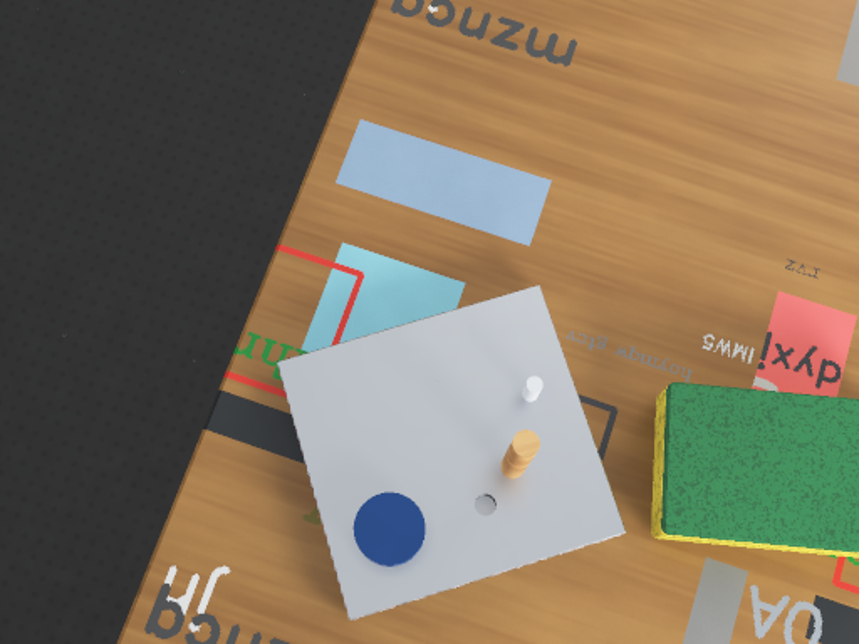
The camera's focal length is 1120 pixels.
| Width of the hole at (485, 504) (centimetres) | 0.9 centimeters |
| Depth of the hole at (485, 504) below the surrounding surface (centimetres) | 0.8 centimeters |
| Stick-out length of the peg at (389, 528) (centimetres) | 1.2 centimeters |
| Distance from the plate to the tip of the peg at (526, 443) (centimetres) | 6.4 centimeters |
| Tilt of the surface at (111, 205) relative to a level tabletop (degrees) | 0° |
